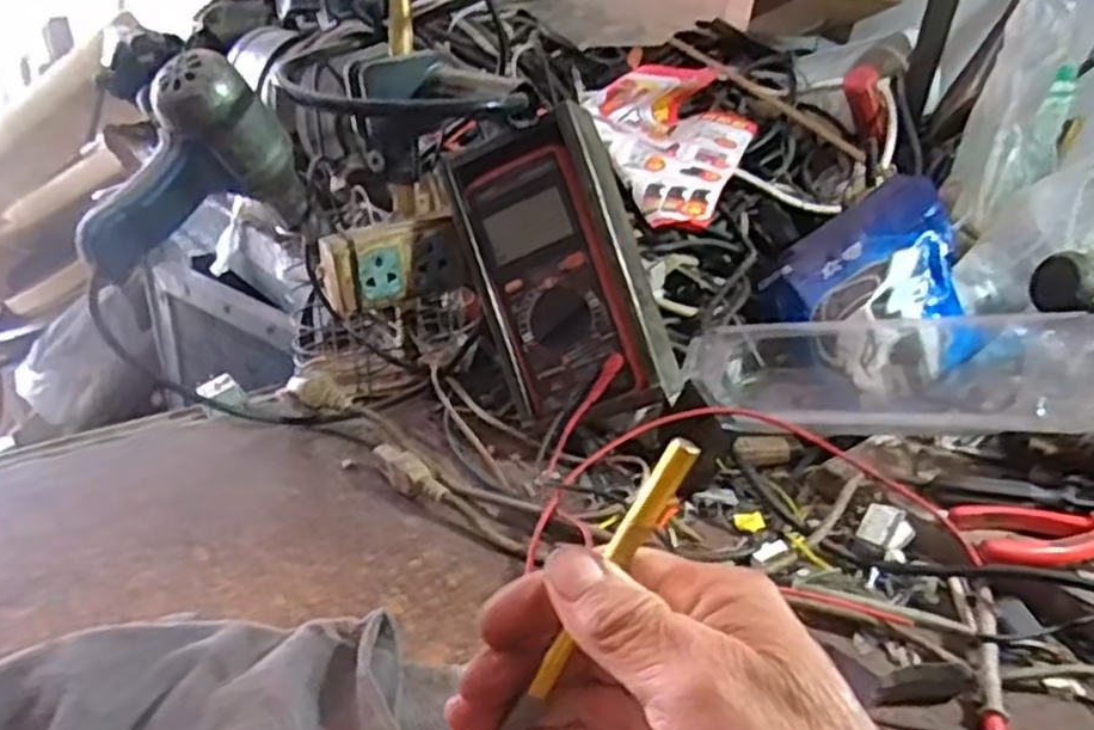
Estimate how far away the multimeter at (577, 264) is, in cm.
61.7
